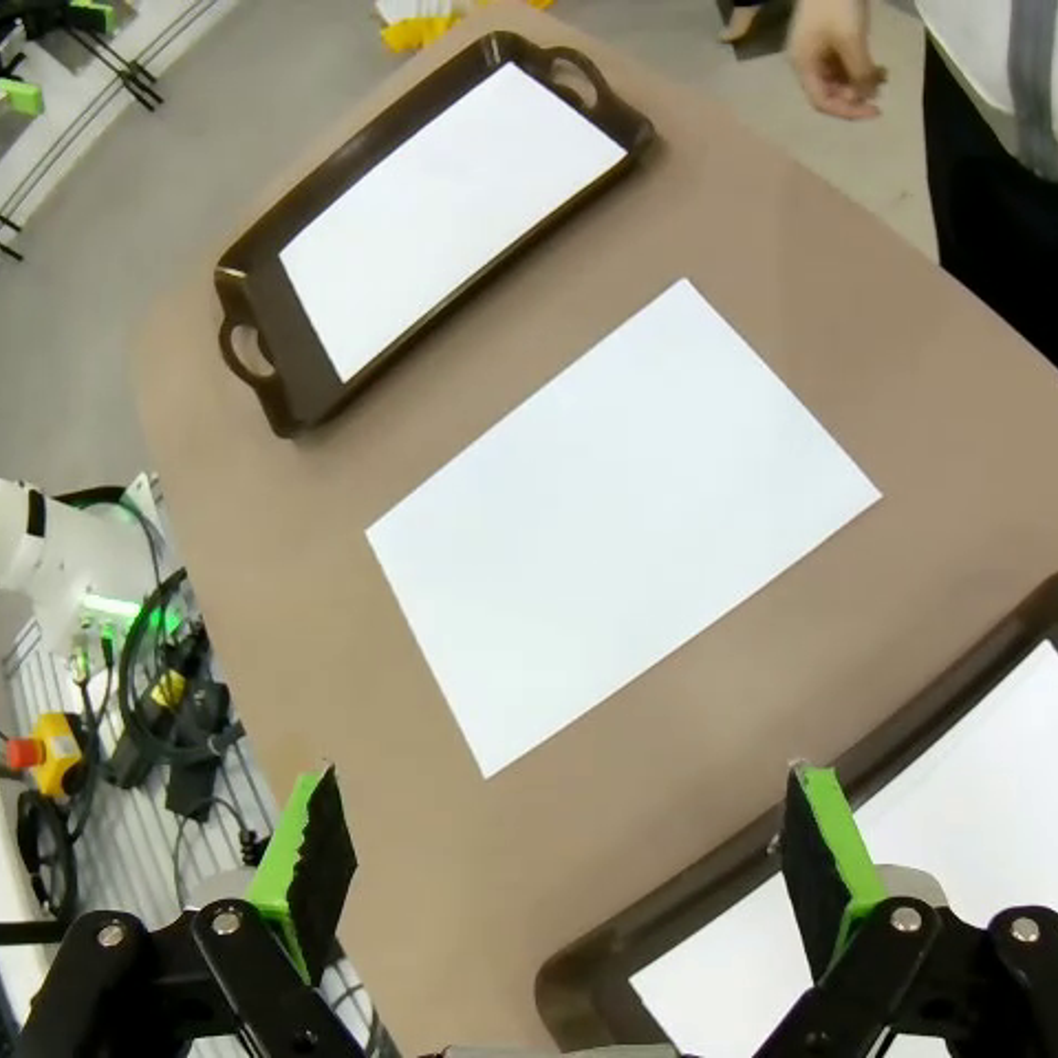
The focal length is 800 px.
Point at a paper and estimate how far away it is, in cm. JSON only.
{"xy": [662, 479], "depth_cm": 49.6}
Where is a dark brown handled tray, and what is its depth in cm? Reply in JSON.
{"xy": [300, 395], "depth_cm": 64.3}
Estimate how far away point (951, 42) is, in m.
0.408
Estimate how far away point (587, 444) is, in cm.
52.5
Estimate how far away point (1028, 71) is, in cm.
36.0
